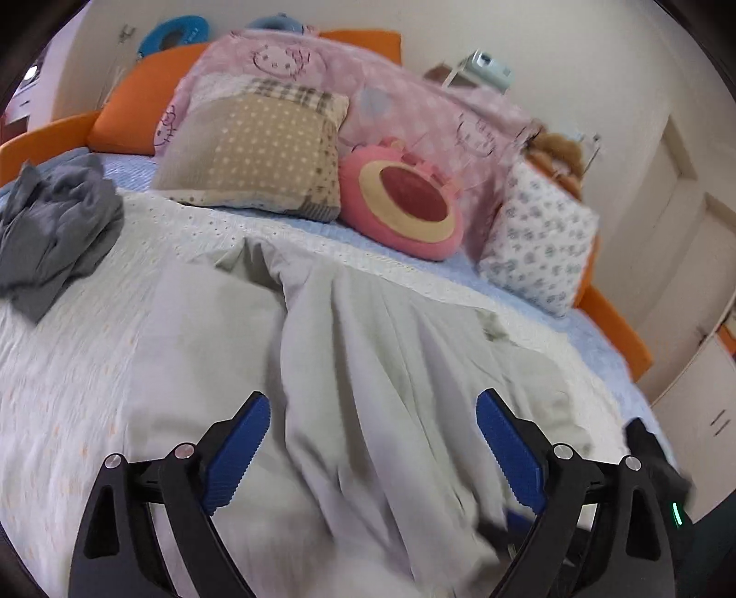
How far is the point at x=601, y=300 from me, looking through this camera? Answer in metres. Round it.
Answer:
about 0.91 m
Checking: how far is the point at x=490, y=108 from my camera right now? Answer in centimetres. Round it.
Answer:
about 69 cm
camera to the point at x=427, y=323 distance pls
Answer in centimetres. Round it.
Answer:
about 26 cm
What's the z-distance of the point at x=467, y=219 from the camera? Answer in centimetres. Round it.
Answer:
about 84 cm
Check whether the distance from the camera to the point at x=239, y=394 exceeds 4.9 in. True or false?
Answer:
true
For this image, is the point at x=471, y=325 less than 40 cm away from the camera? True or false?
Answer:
true
